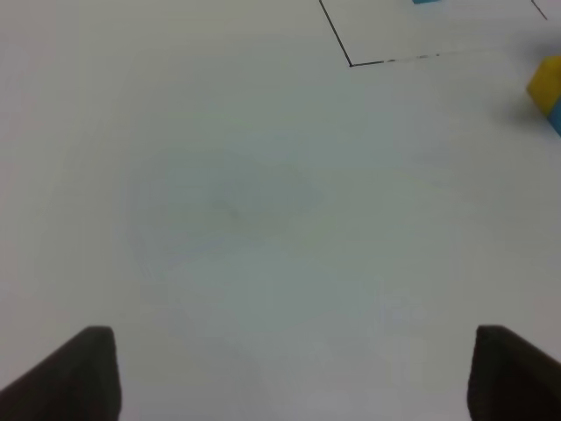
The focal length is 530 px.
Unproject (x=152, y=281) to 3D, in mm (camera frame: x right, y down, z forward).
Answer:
(-87, 51, 369)

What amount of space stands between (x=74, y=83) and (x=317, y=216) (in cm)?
26.2

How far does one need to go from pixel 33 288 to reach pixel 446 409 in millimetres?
277

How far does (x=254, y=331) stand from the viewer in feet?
1.136

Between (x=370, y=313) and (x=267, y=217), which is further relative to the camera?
(x=267, y=217)

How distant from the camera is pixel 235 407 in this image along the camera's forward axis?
318 mm

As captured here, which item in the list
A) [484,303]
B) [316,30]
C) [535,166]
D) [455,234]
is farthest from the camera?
[316,30]

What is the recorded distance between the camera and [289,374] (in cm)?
33.0

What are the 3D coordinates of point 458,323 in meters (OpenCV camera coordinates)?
(0.116, 0.075, 0.348)

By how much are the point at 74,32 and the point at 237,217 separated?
28.3 centimetres

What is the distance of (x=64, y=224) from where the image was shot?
0.398 meters

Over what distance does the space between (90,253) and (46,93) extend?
0.603 feet

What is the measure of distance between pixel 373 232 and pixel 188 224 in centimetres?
13.7

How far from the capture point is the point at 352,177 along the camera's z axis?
42.0cm

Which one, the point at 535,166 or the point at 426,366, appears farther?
the point at 535,166

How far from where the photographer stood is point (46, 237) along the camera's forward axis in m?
0.391

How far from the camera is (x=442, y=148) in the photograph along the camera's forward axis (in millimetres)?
436

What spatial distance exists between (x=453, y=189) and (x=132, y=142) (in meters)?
0.261

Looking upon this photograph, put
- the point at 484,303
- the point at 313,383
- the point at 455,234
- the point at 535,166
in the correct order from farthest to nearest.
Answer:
the point at 535,166 > the point at 455,234 > the point at 484,303 > the point at 313,383

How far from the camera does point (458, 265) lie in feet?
1.225

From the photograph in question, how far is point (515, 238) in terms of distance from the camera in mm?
386

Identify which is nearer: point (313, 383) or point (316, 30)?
point (313, 383)

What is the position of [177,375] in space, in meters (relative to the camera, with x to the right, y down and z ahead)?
(-0.063, 0.103, 0.330)
